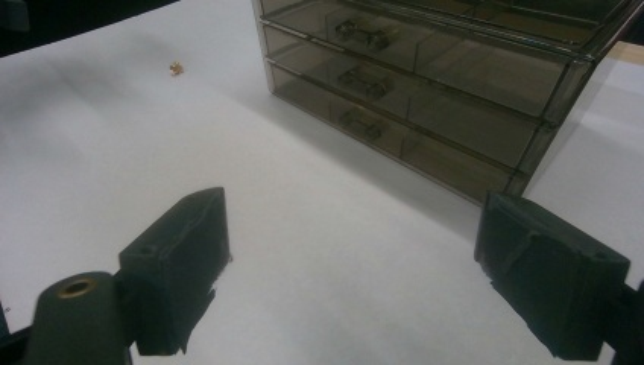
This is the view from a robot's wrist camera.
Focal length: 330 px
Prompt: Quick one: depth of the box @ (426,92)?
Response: 19.7 centimetres.

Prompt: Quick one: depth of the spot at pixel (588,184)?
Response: 22.4 centimetres.

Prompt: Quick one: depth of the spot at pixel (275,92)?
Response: 31.7 centimetres.

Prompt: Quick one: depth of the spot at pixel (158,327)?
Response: 6.5 centimetres.

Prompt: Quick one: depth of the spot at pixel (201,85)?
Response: 34.7 centimetres.

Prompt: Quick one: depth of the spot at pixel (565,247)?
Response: 6.5 centimetres.

